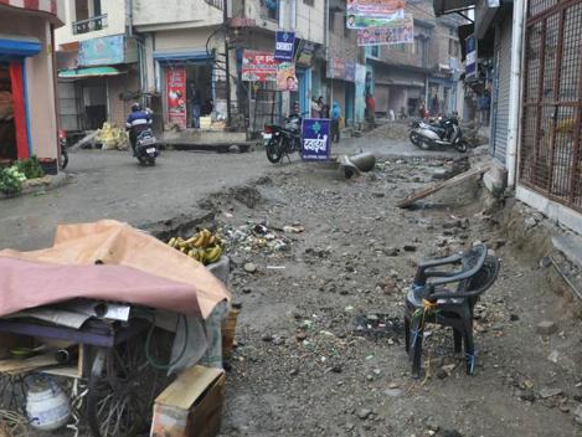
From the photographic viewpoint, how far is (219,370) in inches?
139

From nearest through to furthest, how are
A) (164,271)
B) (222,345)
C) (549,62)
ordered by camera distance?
1. (164,271)
2. (222,345)
3. (549,62)

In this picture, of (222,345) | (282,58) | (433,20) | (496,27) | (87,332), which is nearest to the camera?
(87,332)

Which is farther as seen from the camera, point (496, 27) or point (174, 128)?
point (174, 128)

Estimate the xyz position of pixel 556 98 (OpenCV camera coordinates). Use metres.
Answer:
(2.81, -1.27, 6.08)

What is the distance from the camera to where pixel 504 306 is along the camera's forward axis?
5418 millimetres

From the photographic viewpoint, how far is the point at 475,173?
10169mm

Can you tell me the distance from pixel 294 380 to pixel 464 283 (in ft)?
4.63

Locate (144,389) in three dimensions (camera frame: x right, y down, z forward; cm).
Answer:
(-83, 97, 339)

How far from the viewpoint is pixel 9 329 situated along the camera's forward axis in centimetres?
308

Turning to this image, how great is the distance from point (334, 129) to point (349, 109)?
9516 mm

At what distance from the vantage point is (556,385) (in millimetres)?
3891

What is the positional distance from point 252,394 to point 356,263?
10.9 feet

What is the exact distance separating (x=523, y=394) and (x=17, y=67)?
10.7 m

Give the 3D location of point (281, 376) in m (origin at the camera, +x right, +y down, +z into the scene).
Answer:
(-0.07, 1.15, 4.28)

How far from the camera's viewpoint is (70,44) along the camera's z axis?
25.4 metres

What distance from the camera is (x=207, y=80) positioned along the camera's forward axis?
2255 cm

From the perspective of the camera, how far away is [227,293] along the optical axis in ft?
11.7

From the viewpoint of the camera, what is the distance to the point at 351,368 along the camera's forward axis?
14.3ft

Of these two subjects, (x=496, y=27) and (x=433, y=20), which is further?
(x=433, y=20)

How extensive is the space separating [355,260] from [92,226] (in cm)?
402

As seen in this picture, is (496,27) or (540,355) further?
(496,27)

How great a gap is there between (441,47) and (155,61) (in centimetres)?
2642
